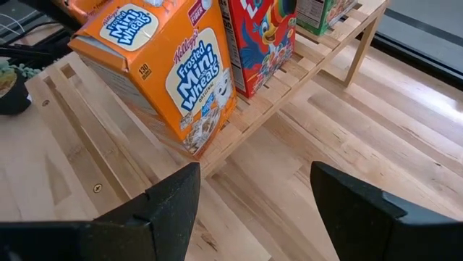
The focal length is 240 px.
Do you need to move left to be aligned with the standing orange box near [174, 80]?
yes
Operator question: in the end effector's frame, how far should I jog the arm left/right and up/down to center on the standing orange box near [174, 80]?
46 mm to the left / 36 mm up
